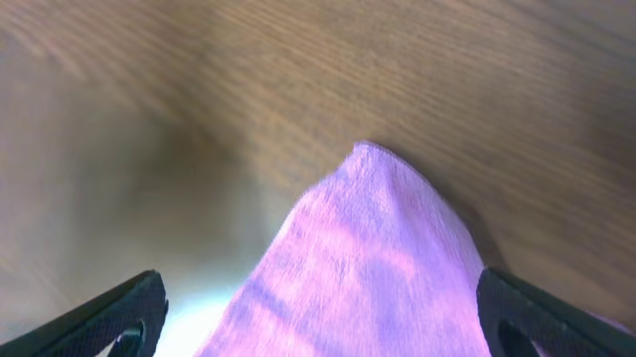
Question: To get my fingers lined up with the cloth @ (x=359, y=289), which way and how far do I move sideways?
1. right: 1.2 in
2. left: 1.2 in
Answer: 1

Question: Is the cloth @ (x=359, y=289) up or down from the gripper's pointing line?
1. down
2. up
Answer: 1

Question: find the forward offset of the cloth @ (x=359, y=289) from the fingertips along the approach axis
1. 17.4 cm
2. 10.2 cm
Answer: 2

